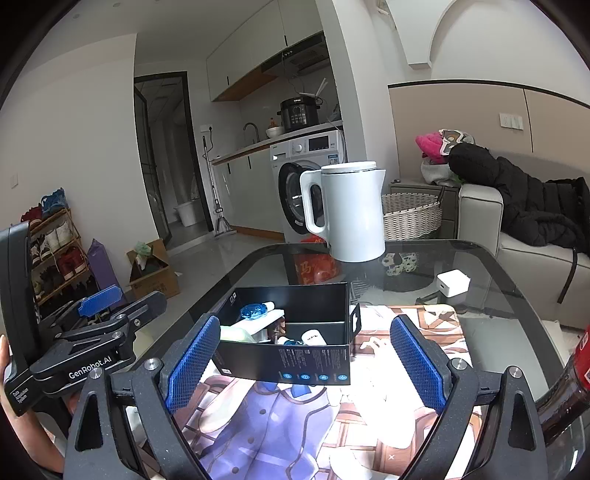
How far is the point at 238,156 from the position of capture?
1971mm

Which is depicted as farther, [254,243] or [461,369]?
[254,243]

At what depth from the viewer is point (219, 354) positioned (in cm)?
24.5

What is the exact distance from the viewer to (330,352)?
0.212 m

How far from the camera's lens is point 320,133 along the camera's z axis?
1.210m

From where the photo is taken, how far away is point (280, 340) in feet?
0.990

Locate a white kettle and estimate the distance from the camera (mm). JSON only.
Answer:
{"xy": [350, 211], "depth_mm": 480}

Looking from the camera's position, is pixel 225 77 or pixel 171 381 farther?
pixel 225 77

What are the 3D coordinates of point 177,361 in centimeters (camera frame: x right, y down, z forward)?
(-4.9, 4.0, 7.0)

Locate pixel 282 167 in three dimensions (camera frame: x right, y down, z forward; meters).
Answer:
(-0.150, -0.583, 1.401)

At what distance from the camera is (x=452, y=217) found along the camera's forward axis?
1.034 meters

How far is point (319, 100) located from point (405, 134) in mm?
676

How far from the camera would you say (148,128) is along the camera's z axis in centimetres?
209.6

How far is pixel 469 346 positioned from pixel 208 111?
296.3 cm

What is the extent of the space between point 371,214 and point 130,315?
471mm

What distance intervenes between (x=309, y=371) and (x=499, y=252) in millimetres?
850

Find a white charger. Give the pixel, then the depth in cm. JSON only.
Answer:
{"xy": [453, 283], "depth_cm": 33.6}

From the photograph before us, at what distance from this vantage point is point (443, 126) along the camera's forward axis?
1.123 meters

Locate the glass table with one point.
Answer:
(490, 259)

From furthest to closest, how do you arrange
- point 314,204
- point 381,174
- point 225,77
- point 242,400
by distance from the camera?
point 225,77 > point 314,204 > point 381,174 > point 242,400
